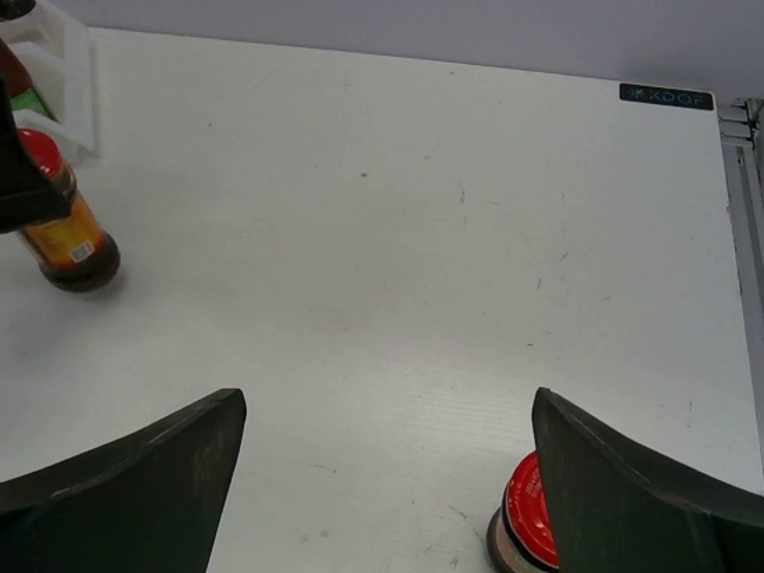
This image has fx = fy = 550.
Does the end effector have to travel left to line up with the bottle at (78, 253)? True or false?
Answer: true
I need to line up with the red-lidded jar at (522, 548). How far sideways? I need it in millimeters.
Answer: 65 mm to the right
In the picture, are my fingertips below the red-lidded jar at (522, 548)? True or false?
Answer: false
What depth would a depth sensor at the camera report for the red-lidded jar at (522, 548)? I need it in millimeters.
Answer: 285 mm
